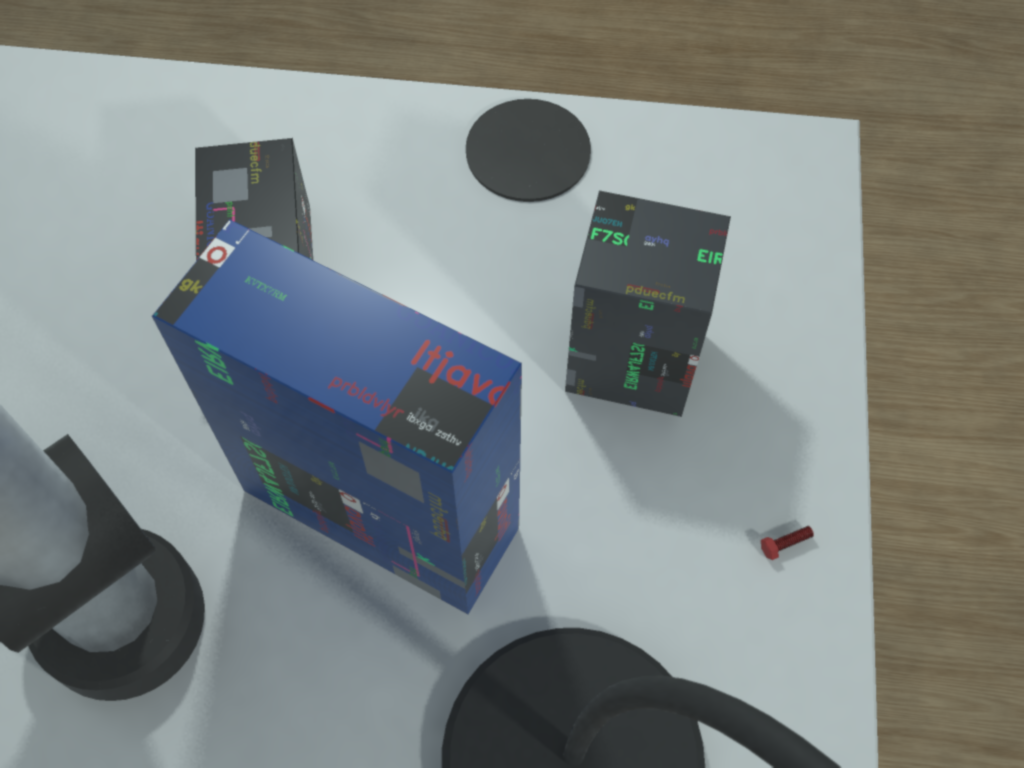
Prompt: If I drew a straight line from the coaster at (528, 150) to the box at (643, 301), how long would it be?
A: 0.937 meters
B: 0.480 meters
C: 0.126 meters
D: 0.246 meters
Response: D

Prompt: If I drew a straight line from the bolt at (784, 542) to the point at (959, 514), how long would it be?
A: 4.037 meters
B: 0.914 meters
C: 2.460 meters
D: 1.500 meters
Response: B

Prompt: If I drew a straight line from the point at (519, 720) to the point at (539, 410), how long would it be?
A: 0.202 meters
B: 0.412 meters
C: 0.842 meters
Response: A

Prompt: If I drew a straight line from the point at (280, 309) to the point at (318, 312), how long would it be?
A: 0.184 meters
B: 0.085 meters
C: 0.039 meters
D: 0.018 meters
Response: D

